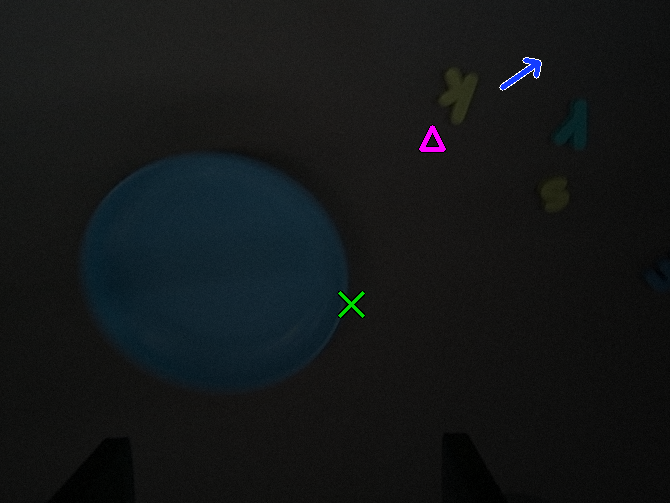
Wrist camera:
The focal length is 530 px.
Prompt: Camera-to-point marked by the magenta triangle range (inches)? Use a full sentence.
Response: The point marked by the magenta triangle sits about 14.7 inches away.

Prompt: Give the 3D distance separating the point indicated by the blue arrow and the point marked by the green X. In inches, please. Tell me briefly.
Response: It comes to 8.8 inches.

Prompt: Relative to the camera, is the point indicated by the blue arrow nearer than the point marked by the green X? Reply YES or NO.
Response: YES

